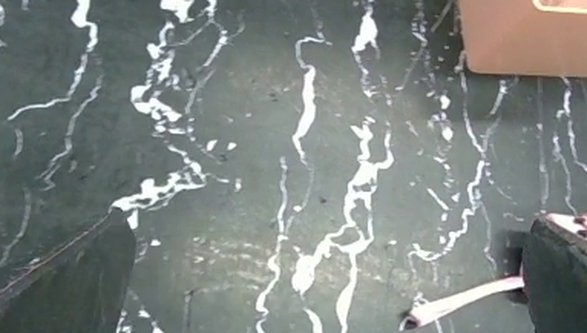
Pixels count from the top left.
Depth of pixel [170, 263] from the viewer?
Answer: about 37.1 centimeters
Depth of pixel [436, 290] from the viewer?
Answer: about 39.4 centimeters
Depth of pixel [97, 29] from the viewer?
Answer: about 40.0 centimeters
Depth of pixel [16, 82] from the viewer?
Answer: about 38.3 centimeters
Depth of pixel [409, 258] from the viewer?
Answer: about 39.7 centimeters
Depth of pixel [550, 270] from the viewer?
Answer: about 12.7 centimeters
